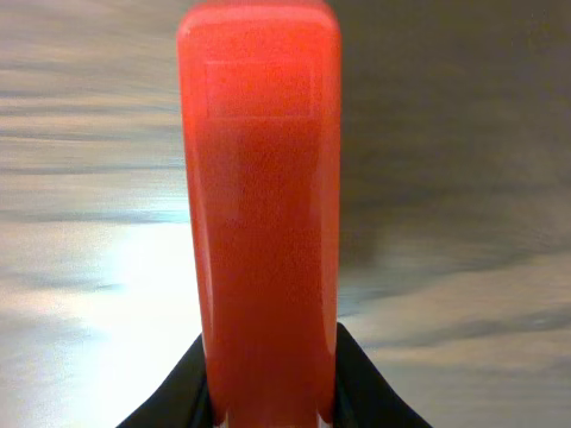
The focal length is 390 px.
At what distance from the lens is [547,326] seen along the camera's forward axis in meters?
0.126

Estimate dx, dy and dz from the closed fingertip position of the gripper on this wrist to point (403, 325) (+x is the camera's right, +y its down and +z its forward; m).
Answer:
(0.042, 0.003, 0.036)

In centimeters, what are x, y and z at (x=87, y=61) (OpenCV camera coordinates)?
(-6.0, -4.7, 11.6)

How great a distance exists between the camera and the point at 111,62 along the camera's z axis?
0.378 ft

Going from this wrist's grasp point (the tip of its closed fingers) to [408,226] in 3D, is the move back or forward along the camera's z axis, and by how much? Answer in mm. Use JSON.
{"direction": "forward", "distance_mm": 27}

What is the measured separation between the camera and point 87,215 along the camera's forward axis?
0.129m

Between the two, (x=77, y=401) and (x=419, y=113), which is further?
(x=77, y=401)

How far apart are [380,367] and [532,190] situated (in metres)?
0.076

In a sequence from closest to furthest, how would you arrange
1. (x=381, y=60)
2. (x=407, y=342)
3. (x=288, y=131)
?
1. (x=288, y=131)
2. (x=381, y=60)
3. (x=407, y=342)

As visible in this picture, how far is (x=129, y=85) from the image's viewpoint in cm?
11.7

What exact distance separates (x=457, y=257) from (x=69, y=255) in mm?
131

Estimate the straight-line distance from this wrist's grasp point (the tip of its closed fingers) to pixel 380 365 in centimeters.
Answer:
5.7

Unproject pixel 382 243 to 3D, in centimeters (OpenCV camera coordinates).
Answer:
(3.1, 0.9, 12.4)

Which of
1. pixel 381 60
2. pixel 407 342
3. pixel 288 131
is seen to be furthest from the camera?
pixel 407 342

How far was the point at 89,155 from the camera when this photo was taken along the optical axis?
0.124 meters

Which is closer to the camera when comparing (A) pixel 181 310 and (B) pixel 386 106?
(B) pixel 386 106

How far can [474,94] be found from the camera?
0.110 meters

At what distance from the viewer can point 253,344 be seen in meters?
0.055

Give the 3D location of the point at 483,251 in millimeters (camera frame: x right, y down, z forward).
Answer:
(62, 12, 122)

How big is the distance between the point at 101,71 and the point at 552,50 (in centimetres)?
12.9

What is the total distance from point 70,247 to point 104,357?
0.044 meters

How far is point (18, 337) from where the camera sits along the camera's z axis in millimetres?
146

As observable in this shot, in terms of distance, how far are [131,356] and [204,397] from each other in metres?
0.096

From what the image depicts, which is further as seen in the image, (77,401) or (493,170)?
(77,401)

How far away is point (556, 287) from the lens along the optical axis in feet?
0.403

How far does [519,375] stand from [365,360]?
3.62 inches

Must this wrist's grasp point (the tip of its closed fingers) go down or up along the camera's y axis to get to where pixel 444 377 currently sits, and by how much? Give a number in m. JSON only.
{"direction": "down", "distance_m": 0.023}
